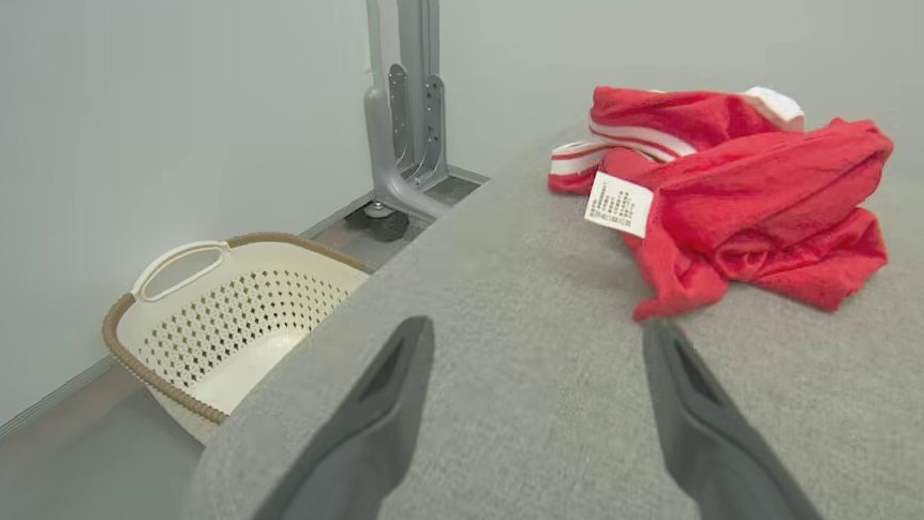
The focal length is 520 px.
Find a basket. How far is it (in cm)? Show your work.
Position in the image: (232, 312)
Edges: (146, 385), (294, 236)
Size in the image = sqrt((294 - 146)^2 + (385 - 236)^2) = 210 px
True size ≈ 24.9 cm
Depth = focal length * true size / size in the image = 520 * 24.9 / 210 = 61.7 cm
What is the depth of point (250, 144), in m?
0.648
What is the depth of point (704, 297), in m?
0.263
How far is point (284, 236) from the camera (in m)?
0.662
